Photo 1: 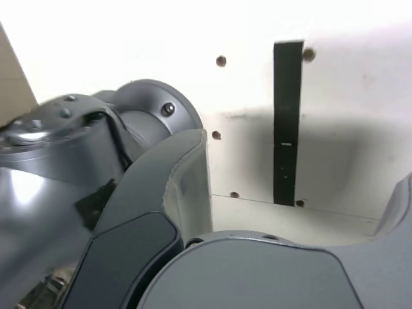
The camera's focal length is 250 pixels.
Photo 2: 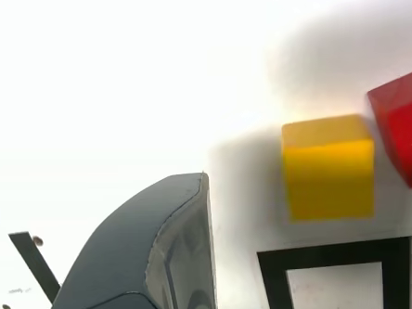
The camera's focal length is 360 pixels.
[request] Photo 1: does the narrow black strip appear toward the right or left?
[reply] right
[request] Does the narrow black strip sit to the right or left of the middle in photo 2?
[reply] left
